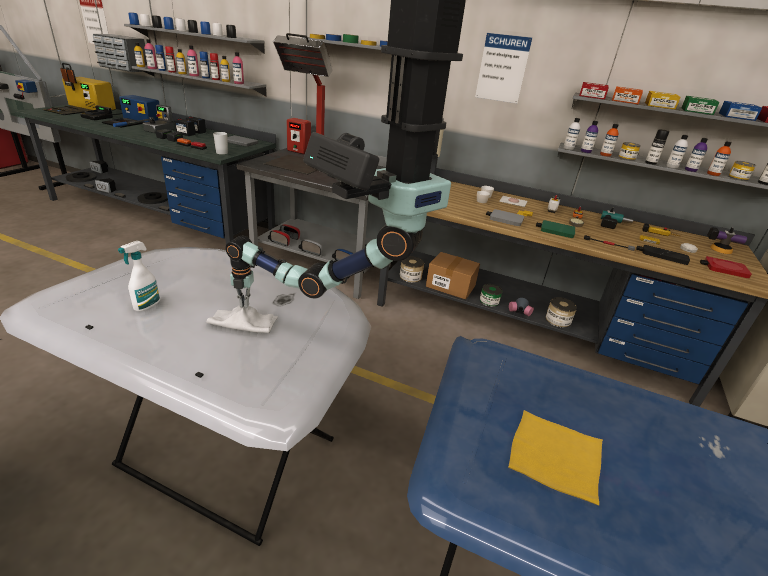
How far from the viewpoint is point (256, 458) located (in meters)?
2.201

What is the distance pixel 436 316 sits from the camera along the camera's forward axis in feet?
11.215

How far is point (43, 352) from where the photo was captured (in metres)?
2.699

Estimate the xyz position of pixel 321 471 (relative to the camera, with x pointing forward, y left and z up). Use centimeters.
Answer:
(217.2, 30.6, -89.8)

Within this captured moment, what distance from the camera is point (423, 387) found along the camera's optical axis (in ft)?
8.983

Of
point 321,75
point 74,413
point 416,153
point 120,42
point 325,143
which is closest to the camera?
point 325,143

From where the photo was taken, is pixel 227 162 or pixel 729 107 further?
pixel 227 162

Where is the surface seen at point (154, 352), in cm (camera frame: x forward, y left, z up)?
(150.5, 77.9, -21.9)

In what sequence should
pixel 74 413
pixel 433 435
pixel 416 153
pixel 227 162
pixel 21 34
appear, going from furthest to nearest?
pixel 21 34
pixel 227 162
pixel 74 413
pixel 433 435
pixel 416 153

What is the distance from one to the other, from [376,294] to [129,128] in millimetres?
2679

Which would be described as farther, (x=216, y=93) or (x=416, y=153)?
(x=216, y=93)

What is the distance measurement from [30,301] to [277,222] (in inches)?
111.67

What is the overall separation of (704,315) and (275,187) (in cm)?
351.8

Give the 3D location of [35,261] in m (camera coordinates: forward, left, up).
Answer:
(3.572, 2.806, 0.213)

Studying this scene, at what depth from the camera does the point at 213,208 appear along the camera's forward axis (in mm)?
3730

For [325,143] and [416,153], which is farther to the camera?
[416,153]

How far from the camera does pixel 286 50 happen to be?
3.221 m

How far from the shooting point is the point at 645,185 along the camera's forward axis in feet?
9.787

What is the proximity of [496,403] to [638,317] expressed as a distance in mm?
1734

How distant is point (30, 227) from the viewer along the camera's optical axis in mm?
4059

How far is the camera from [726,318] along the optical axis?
2.503 metres

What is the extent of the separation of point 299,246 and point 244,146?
1.007 m

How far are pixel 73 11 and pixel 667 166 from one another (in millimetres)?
5341
